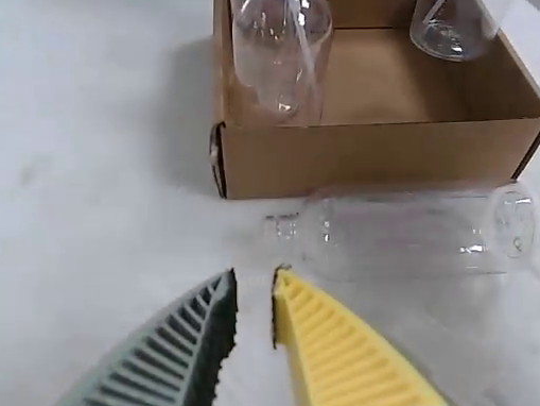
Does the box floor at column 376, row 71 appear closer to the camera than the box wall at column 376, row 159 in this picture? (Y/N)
N
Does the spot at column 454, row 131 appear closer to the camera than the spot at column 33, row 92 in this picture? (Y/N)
Y
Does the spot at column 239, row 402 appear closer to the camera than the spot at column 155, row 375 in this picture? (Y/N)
N
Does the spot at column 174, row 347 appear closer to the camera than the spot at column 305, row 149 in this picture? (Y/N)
Y
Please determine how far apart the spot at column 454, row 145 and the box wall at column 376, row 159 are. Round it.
4 centimetres
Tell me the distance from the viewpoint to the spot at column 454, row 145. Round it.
22 centimetres
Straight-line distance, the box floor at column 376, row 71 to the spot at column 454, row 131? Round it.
10 centimetres
